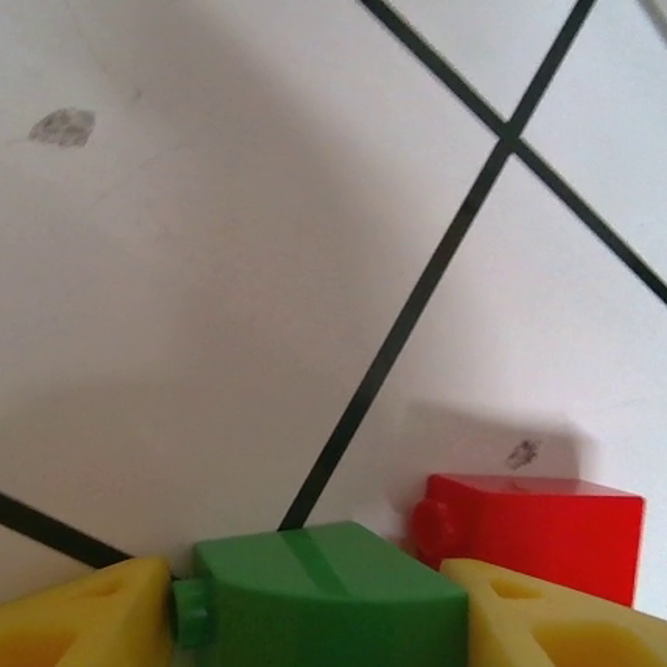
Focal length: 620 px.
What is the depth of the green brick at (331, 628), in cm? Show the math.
True size ≈ 3.8 cm
Opposite edges: (173, 628), (467, 628)
Size in the image = 467 - 173 = 294 px
Distance from the camera = focal length * true size / size in the image = 620 * 3.8 / 294 = 8.0 cm
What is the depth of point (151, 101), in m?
0.091
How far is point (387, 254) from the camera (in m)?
0.107
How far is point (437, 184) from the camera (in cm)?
11.1
